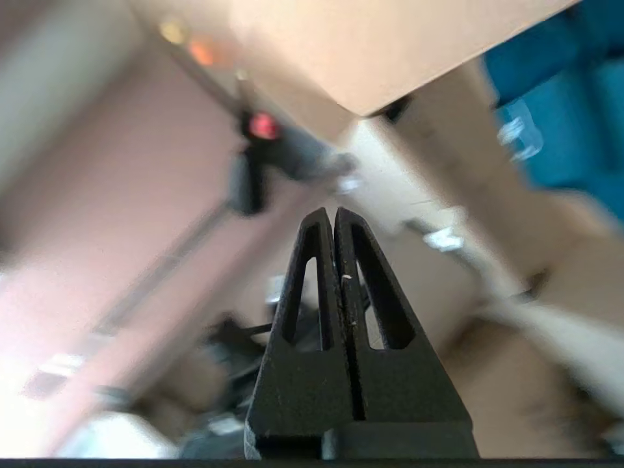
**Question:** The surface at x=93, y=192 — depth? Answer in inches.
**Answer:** That's 51.8 inches.

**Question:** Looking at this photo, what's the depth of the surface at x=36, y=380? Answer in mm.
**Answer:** Around 1209 millimeters.

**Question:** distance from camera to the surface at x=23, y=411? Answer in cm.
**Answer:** Its depth is about 119.4 centimeters.

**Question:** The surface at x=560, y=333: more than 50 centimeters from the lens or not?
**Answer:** yes

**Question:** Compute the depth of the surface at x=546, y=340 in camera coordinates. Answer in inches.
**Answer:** Estimated at 38.4 inches.

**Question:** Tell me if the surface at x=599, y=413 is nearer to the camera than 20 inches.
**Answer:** no

